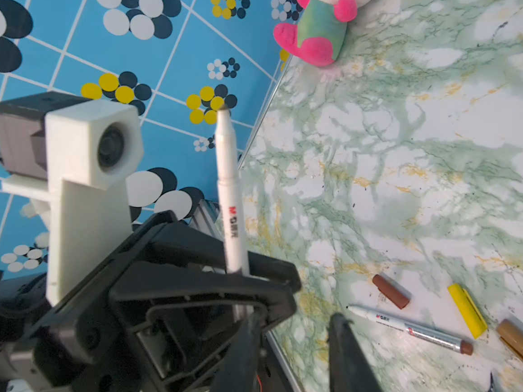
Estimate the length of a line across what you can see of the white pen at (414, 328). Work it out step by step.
Physical span ≈ 12.3 cm
Edge pixels: (351, 305), (472, 350)
Span in the image = √((472 - 351)² + (350 - 305)²) = 129 px
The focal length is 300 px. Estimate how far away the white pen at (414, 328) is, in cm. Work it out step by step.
Distance from the camera = focal length · physical span / span in the image = 300 · 12.3 / 129 = 28.6 cm
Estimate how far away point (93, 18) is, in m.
0.444
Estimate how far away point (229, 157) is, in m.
0.128
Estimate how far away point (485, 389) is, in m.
0.250
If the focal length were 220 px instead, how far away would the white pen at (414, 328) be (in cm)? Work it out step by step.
Distance from the camera = focal length · physical span / span in the image = 220 · 12.3 / 129 = 21.0 cm
